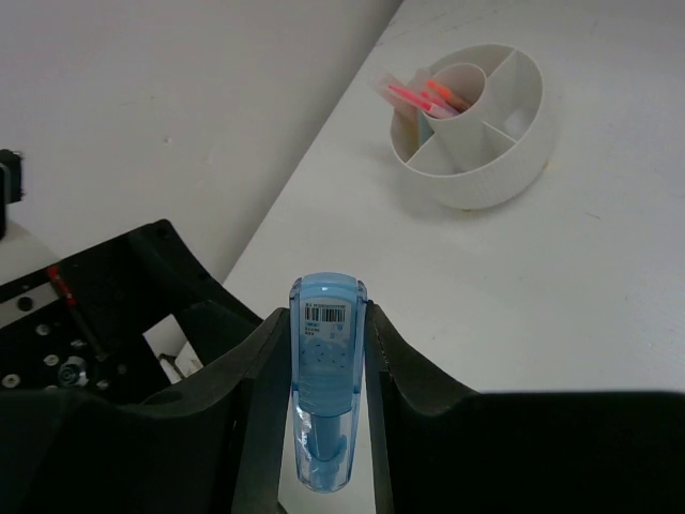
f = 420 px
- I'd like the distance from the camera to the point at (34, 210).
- ~17.8 in
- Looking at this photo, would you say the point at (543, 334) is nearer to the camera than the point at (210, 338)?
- no
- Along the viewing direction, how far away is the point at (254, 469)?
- ~3.1 in
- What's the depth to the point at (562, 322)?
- ~14.8 in
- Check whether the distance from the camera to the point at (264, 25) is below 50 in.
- yes
